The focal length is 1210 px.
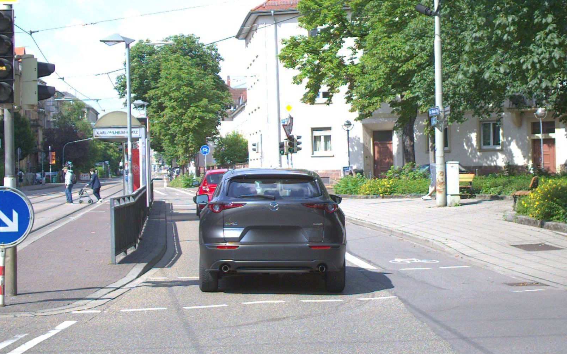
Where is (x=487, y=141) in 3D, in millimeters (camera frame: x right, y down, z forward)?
(10982, -1881, 64947)

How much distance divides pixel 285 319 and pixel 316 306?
129cm

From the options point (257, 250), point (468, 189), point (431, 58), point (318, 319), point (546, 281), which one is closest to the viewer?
point (318, 319)

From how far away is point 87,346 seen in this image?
34.4ft

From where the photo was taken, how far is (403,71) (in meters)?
51.2

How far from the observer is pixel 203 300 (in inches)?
547

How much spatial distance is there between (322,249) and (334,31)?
1892 inches

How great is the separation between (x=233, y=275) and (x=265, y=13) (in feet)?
184

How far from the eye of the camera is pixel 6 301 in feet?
41.5

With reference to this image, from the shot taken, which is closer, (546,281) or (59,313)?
(59,313)

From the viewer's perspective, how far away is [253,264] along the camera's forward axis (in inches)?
541

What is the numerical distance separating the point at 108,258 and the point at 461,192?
18.9 meters

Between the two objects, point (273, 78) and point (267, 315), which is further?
point (273, 78)

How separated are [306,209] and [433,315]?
7.41 ft

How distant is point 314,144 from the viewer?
6903cm

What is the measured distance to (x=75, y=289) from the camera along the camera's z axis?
14.8 meters

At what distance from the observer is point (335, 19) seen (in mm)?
60905

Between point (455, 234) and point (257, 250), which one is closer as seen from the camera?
point (257, 250)

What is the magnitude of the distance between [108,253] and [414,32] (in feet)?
88.3

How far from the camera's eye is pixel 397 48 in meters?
48.9

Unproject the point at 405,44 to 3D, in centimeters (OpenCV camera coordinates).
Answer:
(488, -525, 4836)

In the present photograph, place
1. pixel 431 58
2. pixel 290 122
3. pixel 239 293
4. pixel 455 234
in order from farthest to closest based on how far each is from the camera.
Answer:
pixel 290 122 → pixel 431 58 → pixel 455 234 → pixel 239 293

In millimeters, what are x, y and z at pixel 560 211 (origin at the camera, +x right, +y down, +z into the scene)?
(5575, 693, 24357)
